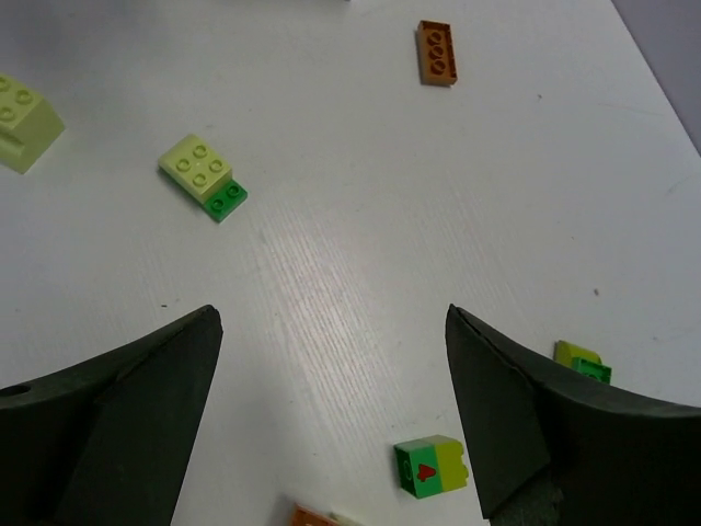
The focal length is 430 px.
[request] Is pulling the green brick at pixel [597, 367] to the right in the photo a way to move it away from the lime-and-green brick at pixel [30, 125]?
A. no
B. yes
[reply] B
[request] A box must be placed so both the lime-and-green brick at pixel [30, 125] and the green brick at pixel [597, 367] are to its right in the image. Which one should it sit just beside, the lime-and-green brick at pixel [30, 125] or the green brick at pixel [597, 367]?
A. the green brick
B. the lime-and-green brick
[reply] B
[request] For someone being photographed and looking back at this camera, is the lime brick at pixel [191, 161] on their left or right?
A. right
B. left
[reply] A
